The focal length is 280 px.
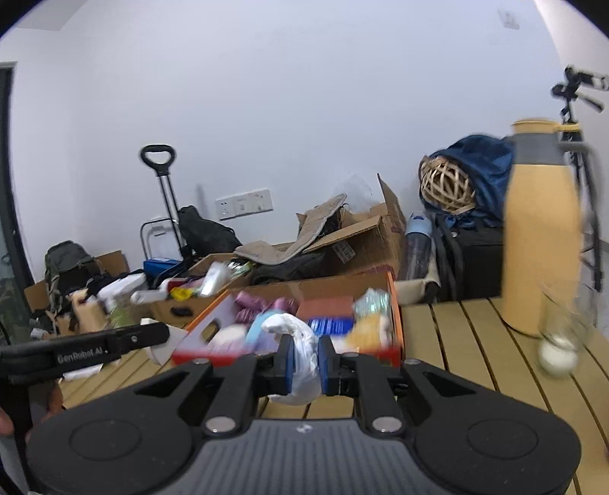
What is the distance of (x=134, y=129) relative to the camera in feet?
3.644

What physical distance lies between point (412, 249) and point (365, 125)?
55.9cm

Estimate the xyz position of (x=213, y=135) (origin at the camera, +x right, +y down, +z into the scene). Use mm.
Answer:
(-391, -591, 1051)

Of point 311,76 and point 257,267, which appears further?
point 311,76

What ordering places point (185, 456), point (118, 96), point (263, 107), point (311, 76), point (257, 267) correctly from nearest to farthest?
point (185, 456), point (257, 267), point (311, 76), point (263, 107), point (118, 96)

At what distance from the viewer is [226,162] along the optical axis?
1.085 metres

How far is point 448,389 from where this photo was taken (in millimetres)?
74

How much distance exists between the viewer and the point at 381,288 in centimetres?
49.8

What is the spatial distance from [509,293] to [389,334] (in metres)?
0.211

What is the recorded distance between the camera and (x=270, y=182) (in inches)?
42.37

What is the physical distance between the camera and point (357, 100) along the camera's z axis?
2.878ft

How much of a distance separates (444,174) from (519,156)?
50.6 centimetres

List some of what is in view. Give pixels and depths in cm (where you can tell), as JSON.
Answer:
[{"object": "slatted wooden table", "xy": [476, 362], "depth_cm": 31.9}, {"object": "glass", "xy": [563, 335]}, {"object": "yellow thermos jug", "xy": [541, 244], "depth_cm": 27.6}]

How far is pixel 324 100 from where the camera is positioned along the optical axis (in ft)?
2.969

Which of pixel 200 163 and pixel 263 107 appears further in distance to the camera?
pixel 200 163

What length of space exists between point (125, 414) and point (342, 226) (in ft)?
2.791

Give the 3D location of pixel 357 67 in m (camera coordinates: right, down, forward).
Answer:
(0.189, -0.766, 0.826)

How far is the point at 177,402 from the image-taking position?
0.062m
